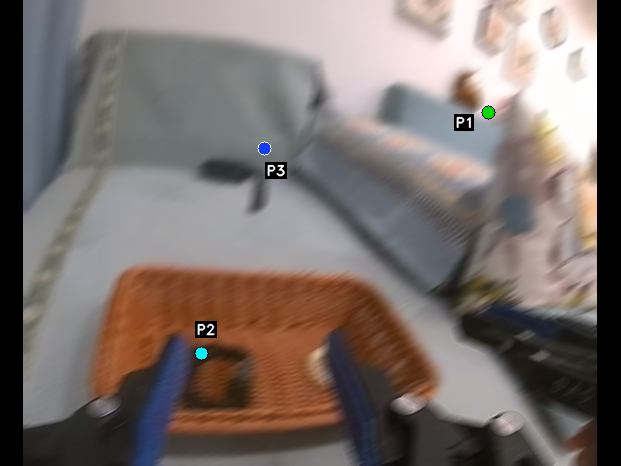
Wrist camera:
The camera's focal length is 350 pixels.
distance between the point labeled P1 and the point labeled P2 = 2021 millimeters.
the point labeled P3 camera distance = 1104 millimeters.
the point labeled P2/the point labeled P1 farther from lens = The point labeled P1.
